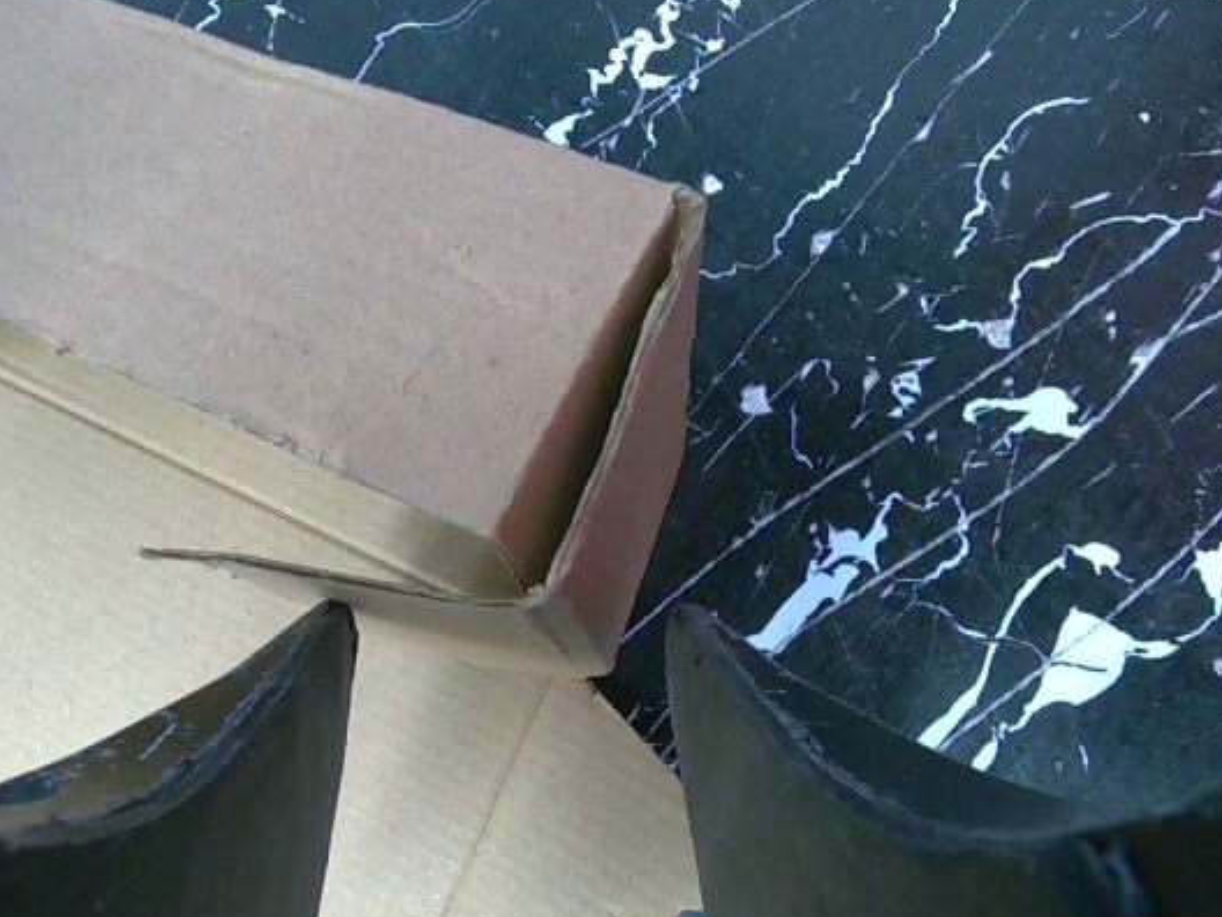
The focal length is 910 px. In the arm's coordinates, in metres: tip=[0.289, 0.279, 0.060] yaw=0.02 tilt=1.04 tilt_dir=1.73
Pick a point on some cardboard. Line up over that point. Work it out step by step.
Cardboard: at (413, 313)
Going straight down, the gripper lands at: (565, 637)
Offset right in the image ≈ 0.002 m
Offset up in the image ≈ 0.036 m
Image right, in the arm's axes = (cos(yaw), sin(yaw)) = (cos(0.02), sin(0.02)) = (1.000, 0.020)
Image up, in the arm's axes = (-sin(yaw), cos(yaw)) = (-0.020, 1.000)
Move = offset right × image right + offset up × image up = 0.002 × (1.000, 0.020) + 0.036 × (-0.020, 1.000) = (0.001, 0.036) m
Target = tip + move = (0.289, 0.279) + (0.001, 0.036) = (0.290, 0.315) m
Distance to move = √(0.001² + 0.036²) = 0.036 m
Already lined up (within 0.02 m)? 0.036 ≥ 0.02, so no
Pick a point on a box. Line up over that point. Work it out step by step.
Box: at (172, 285)
Going straight down, the gripper lands at: (565, 637)
Offset right in the image ≈ -0.030 m
Offset up in the image ≈ 0.043 m
Image right, in the arm's axes = (cos(yaw), sin(yaw)) = (cos(0.02), sin(0.02)) = (1.000, 0.020)
Image up, in the arm's axes = (-sin(yaw), cos(yaw)) = (-0.020, 1.000)
Move = offset right × image right + offset up × image up = -0.030 × (1.000, 0.020) + 0.043 × (-0.020, 1.000) = (-0.031, 0.042) m
Target = tip + move = (0.289, 0.279) + (-0.031, 0.042) = (0.258, 0.321) m
Distance to move = √((-0.031)² + 0.042²) = 0.052 m
Already lined up (within 0.02 m)? 0.052 ≥ 0.02, so no
